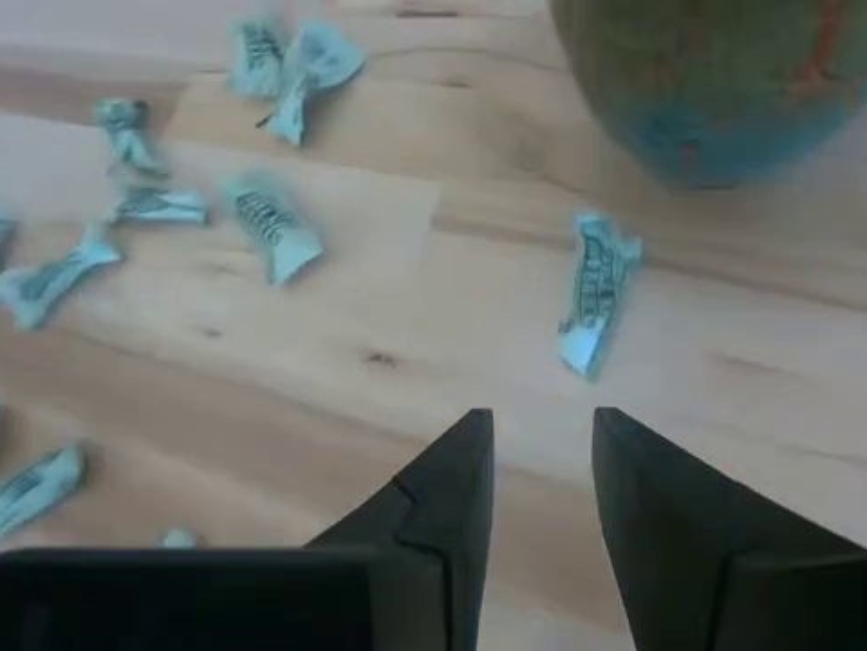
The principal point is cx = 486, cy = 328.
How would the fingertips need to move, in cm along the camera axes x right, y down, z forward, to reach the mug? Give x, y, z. (4.5, -7.5, 1.9)
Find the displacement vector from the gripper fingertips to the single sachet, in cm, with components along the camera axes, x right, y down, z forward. (2.5, -3.1, 8.3)
